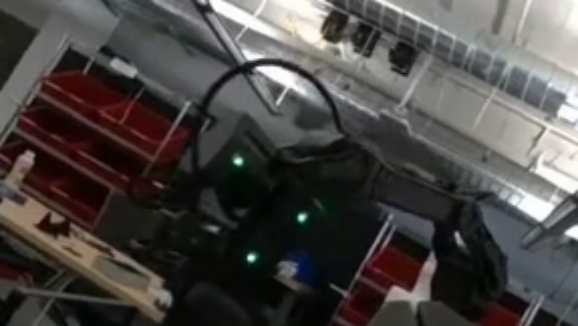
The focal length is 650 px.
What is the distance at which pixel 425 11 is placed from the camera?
4043 millimetres

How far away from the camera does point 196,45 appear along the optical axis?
5.551 metres

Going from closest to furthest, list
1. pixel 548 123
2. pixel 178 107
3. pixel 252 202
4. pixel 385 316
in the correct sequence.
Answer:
1. pixel 385 316
2. pixel 252 202
3. pixel 548 123
4. pixel 178 107

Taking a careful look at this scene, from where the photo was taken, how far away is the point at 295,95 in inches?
207.80

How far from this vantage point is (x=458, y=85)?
15.377ft

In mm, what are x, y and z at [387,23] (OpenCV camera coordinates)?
(645, -892, 4243)

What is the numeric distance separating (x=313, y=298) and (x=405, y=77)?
5.700 ft

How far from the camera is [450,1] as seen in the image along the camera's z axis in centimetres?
405.8

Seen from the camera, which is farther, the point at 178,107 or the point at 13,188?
the point at 178,107

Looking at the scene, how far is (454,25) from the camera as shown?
3.975 meters

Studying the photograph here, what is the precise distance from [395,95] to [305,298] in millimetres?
1611

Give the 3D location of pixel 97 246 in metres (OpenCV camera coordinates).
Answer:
(-0.774, 0.349, 2.757)

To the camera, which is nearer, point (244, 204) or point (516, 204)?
point (244, 204)

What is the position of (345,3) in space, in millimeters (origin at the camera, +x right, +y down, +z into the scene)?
(379, -1026, 4315)

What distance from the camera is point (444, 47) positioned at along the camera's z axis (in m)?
4.079

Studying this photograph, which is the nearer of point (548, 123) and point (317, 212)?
point (317, 212)

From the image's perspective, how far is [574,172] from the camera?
4.422 metres

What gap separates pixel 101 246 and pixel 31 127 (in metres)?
2.543

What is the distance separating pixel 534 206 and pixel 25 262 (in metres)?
3.488

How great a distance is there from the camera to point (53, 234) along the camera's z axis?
2.564 m

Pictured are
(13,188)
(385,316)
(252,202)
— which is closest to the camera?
(385,316)

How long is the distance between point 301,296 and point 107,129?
1888 millimetres

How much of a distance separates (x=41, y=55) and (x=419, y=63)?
2.920 meters
